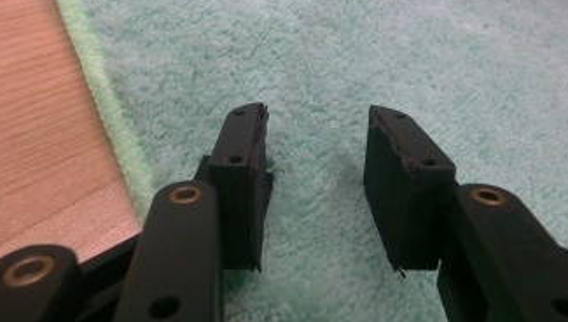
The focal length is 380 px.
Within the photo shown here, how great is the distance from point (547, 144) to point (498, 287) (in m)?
0.10

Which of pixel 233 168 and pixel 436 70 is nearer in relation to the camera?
pixel 233 168

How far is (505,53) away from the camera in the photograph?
0.516 feet

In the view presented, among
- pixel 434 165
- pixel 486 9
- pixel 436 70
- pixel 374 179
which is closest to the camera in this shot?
pixel 434 165

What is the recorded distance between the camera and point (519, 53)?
0.16 m

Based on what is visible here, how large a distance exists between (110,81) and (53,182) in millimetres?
31

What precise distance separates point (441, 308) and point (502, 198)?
0.03 meters

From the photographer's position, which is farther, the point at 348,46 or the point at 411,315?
the point at 348,46

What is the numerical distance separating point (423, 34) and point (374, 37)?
0.03 m

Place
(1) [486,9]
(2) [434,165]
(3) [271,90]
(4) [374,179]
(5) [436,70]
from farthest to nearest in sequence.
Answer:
(1) [486,9] > (5) [436,70] > (3) [271,90] > (4) [374,179] > (2) [434,165]

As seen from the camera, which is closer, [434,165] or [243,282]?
[434,165]

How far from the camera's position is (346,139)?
109mm

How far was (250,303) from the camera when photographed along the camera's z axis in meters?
0.10

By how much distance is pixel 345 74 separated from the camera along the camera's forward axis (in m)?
0.12

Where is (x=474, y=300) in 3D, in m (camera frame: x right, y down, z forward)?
(0.033, 0.024, 0.067)

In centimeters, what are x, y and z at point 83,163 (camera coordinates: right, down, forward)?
(-5.5, 0.1, 10.4)

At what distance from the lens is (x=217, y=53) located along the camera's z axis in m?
0.12

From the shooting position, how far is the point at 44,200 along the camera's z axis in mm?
98

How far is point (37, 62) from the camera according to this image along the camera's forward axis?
0.12 meters

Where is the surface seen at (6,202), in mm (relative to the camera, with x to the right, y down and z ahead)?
(-70, 10, 96)

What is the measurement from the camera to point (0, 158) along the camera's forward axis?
0.10 metres
